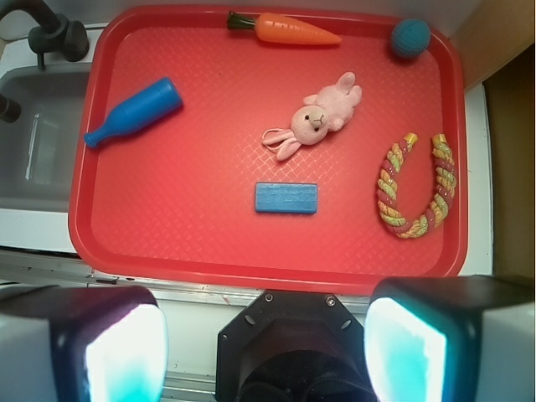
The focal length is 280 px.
In the picture, does the path from the flat blue block at [287, 197] to the toy carrot go down or up?

up

Direction check: does moving the small blue knitted ball to the flat blue block at [287, 197] mean going left or right in the image?

left

For the blue bottle, the stationary target, which direction must the pink bunny be moved horizontally in the image?

left

Along the horizontal axis of the image, is the blue bottle left or right of the toy carrot?

left

If the blue bottle stays put, which way does the tray at [251, 271] go to reach it, right or left?

left

Considering only the image's vertical axis, to reach the blue bottle, which way does the toy carrot need to move?

down

Does the blue bottle have a width below 6 centimeters? Write 1 for yes and 0 for no.

1

Which is it in the photo: is the small blue knitted ball up or down from the pink bunny?

up

